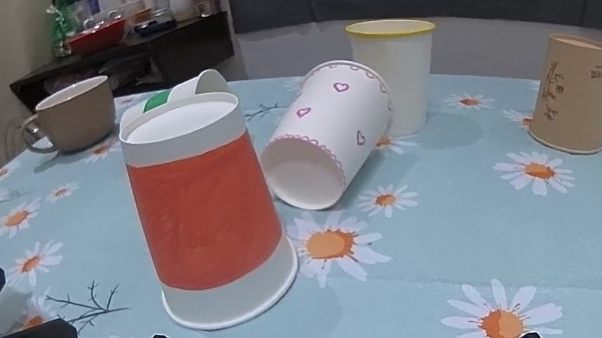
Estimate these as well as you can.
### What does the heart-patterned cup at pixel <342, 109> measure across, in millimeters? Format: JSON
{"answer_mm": 57}

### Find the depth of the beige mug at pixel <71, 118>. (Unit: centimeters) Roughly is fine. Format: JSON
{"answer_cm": 38}

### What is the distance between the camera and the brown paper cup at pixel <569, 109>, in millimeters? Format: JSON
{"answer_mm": 277}

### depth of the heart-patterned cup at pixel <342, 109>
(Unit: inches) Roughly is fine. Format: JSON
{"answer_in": 10}

